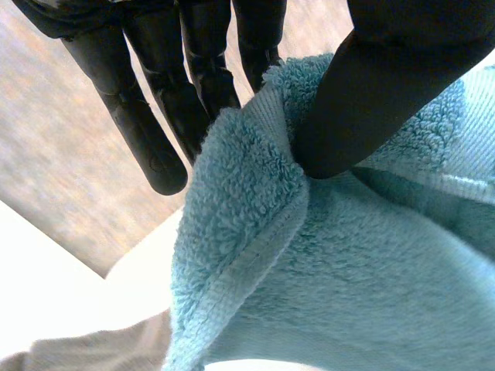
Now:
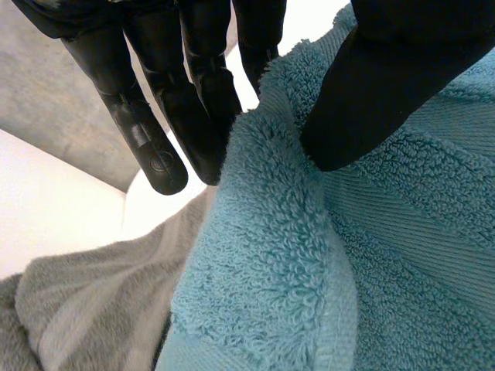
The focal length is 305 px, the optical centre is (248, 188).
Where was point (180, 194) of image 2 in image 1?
[162, 295]
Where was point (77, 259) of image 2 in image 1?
[70, 343]
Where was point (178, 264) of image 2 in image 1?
[160, 358]
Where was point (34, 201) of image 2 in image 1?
[30, 281]
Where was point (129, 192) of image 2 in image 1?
[107, 278]
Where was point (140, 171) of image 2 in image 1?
[122, 261]
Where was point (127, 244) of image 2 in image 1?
[109, 334]
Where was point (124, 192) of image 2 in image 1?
[103, 278]
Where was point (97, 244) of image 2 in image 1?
[75, 328]
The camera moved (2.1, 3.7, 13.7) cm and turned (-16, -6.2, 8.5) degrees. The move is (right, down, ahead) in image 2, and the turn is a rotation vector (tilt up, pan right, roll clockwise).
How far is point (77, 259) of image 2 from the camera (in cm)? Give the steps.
In image 1: (70, 343)
Lens distortion: small
Without the rotation = (70, 343) rotated by (16, 6.2, -8.5) degrees = (142, 261)
Shift in x = 142 - 77 = 65 px
Pixels from centre = 142 - 248 = -106 px
Depth = (focal length * move right - pixels from centre * move ahead) / shift = (305 * 2.1 - (-106) * 13.7) / 65 = (640.5 - (-1452.2)) / 65 = 2092.7 / 65 = 32.2 cm
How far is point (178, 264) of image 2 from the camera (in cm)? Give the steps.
In image 1: (160, 358)
Lens distortion: small
Without the rotation = (160, 358) rotated by (16, 6.2, -8.5) degrees = (219, 264)
Shift in x = 219 - 178 = 41 px
Pixels from centre = 219 - 248 = -29 px
Depth = (focal length * move right - pixels from centre * move ahead) / shift = (305 * 2.1 - (-29) * 13.7) / 41 = (640.5 - (-397.3)) / 41 = 1037.8 / 41 = 25.3 cm
